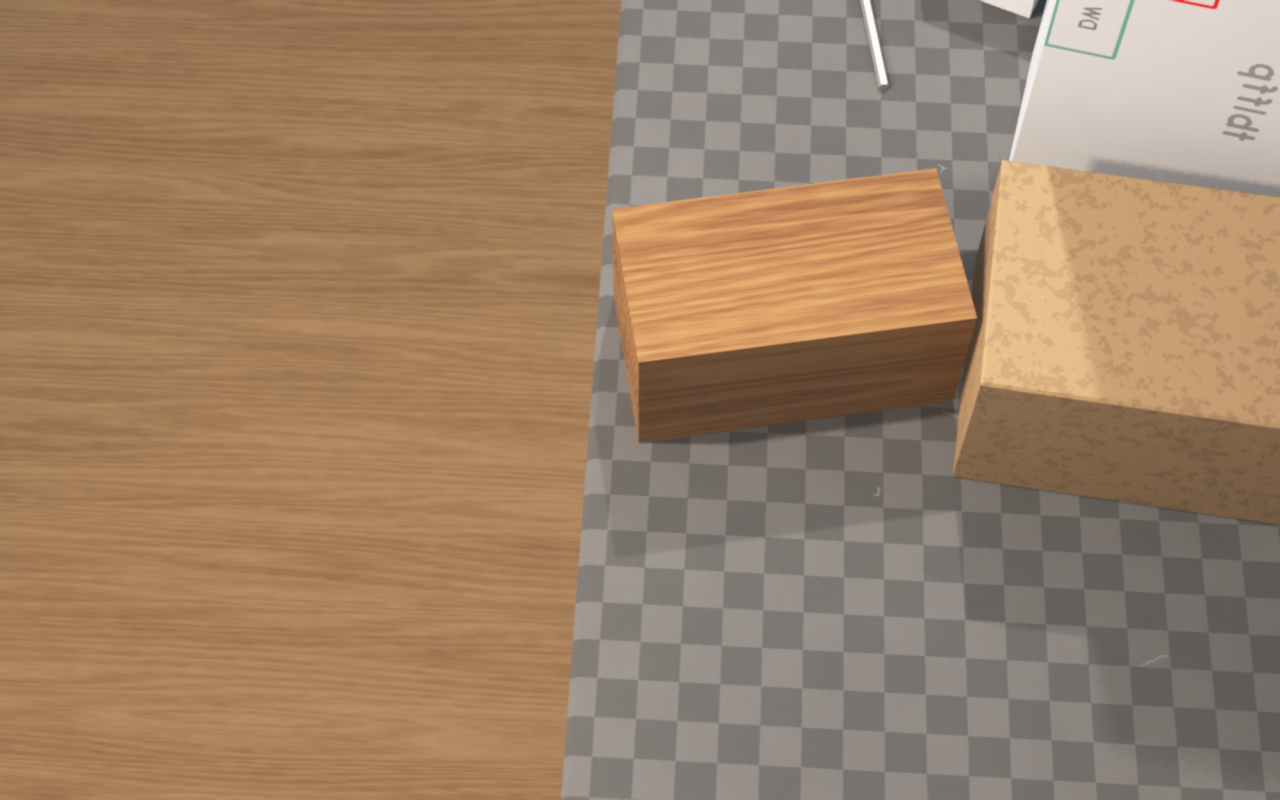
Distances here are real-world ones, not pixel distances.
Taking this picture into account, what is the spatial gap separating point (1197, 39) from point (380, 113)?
4.291 ft

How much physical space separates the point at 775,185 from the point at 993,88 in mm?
84

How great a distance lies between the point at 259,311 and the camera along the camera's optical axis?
5.537ft

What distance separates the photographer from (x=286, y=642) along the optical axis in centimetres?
154.1

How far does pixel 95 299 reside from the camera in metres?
1.694

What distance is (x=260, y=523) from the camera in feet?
5.219

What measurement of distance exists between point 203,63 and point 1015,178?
1.366 meters

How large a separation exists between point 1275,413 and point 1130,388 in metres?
0.039

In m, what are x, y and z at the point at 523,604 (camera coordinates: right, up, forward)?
(-0.092, -0.161, 1.556)

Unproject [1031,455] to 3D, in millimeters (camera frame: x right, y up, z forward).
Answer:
(113, -16, 571)

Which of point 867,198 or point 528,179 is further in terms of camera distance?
point 528,179

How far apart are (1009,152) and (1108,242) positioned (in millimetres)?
93

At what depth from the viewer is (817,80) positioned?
2.174 ft

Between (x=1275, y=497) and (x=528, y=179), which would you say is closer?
(x=1275, y=497)

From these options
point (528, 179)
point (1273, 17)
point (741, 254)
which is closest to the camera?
point (1273, 17)

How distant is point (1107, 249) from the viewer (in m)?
0.562

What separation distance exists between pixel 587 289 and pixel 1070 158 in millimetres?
1102

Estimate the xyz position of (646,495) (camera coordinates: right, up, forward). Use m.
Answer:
(0.002, -0.028, 0.588)

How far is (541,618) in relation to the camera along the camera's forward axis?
5.087 feet

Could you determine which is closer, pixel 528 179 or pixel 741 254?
pixel 741 254

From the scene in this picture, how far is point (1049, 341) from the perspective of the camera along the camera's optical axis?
547mm

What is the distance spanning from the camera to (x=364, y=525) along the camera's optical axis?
62.59 inches

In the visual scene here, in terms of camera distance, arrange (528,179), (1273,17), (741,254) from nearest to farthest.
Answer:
(1273,17) < (741,254) < (528,179)
